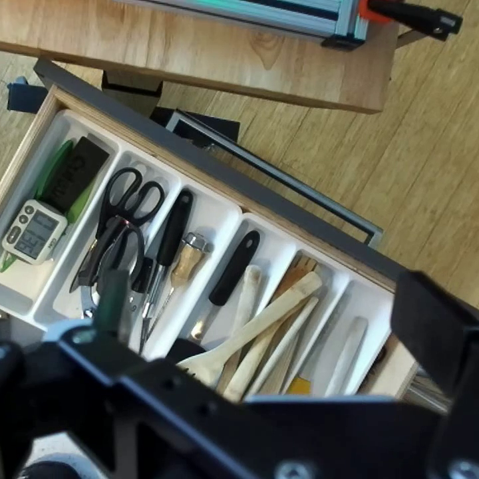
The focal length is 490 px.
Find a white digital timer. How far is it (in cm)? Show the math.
Pixel: (34, 231)
Edge pixels: (20, 259), (50, 206)
Apparent size = √((50 - 20)² + (259 - 206)²) = 61 px
True size ≈ 8.5 cm
Distance from the camera = focal length × true size / apparent size = 490 × 8.5 / 61 = 68.3 cm
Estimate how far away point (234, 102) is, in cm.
144.8
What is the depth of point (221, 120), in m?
1.43
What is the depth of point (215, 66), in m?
0.59
